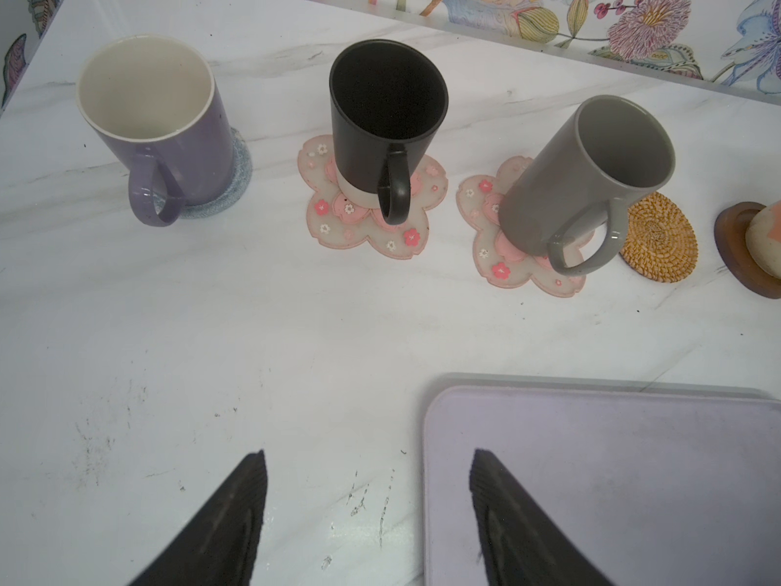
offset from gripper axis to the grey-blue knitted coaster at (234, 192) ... 12.6 centimeters to the left, 2.3 centimeters up
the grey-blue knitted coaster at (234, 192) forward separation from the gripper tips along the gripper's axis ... 24.5 centimeters
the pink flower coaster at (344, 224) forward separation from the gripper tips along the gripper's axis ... 24.2 centimeters
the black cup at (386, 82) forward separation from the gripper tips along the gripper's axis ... 25.1 centimeters
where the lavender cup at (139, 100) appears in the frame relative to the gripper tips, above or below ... above
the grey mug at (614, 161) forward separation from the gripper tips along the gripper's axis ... 23.0 centimeters
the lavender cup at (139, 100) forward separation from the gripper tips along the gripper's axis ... 23.2 centimeters
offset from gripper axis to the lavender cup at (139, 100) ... 18.3 centimeters to the left, 9.3 centimeters up
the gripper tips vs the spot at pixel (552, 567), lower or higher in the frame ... higher
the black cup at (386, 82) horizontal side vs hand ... right
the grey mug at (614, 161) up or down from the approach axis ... up
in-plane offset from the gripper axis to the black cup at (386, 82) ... 1.3 centimeters to the right, 10.6 centimeters up
